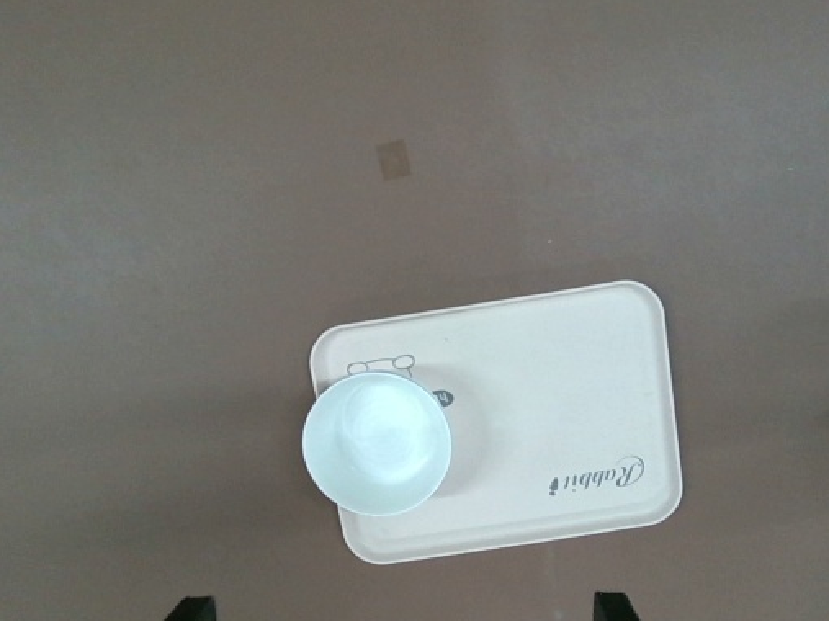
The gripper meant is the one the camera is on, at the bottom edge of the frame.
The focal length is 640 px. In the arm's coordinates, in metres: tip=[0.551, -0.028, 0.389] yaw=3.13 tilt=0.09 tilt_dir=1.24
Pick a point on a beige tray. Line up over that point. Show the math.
Beige tray: at (574, 393)
Spot straight below the gripper: (449, 359)
Gap right in the picture: about 0.108 m
Gap up in the picture: about -0.032 m
Picture right, in the arm's axes = (cos(yaw), sin(yaw)) = (cos(3.13), sin(3.13)) = (-1.000, 0.012)
Picture up, in the arm's axes = (-sin(yaw), cos(yaw)) = (-0.012, -1.000)
Move = gap right * picture right + gap up * picture up = 0.108 * (-1.000, 0.012) + (-0.032) * (-0.012, -1.000) = (-0.108, 0.033) m
Target = tip + move = (0.551, -0.028) + (-0.108, 0.033) = (0.443, 0.005) m
Length of the move = sqrt((-0.108)^2 + 0.033^2) = 0.113 m
Lined up to begin with (within 0.02 m)? 0.113 >= 0.02, so no
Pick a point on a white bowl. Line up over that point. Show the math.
White bowl: at (378, 443)
Spot straight below the gripper: (449, 359)
Gap right in the picture: about -0.062 m
Gap up in the picture: about -0.070 m
Picture right, in the arm's axes = (cos(yaw), sin(yaw)) = (cos(3.13), sin(3.13)) = (-1.000, 0.012)
Picture up, in the arm's axes = (-sin(yaw), cos(yaw)) = (-0.012, -1.000)
Move = gap right * picture right + gap up * picture up = -0.062 * (-1.000, 0.012) + (-0.070) * (-0.012, -1.000) = (0.063, 0.069) m
Target = tip + move = (0.551, -0.028) + (0.063, 0.069) = (0.614, 0.041) m
Length of the move = sqrt(0.063^2 + 0.069^2) = 0.093 m
Lined up to begin with (within 0.02 m)? 0.093 >= 0.02, so no
